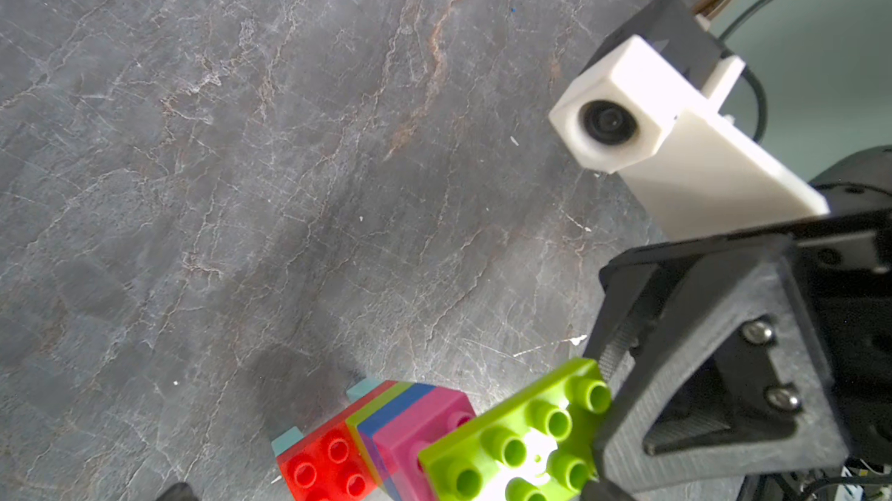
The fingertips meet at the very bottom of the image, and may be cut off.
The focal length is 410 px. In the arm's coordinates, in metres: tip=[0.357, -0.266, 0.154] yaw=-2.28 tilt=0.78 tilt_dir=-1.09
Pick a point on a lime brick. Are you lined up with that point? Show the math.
Lime brick: pixel (511, 461)
Where the gripper would land if lowered straight down: (319, 439)
Error right in the image ≈ 0.041 m
Error up in the image ≈ 0.003 m
Image right, in the arm's axes = (cos(yaw), sin(yaw)) = (cos(-2.28), sin(-2.28)) = (-0.651, -0.759)
Image up, in the arm's axes = (-sin(yaw), cos(yaw)) = (0.759, -0.651)
Move = error right * image right + error up * image up = 0.041 * (-0.651, -0.759) + 0.003 * (0.759, -0.651) = (-0.024, -0.033) m
Goal = tip + move = (0.357, -0.266) + (-0.024, -0.033) = (0.333, -0.299) m
Length of the move = sqrt((-0.024)^2 + (-0.033)^2) = 0.041 m
Lined up (within 0.02 m)? 0.041 >= 0.02, so no
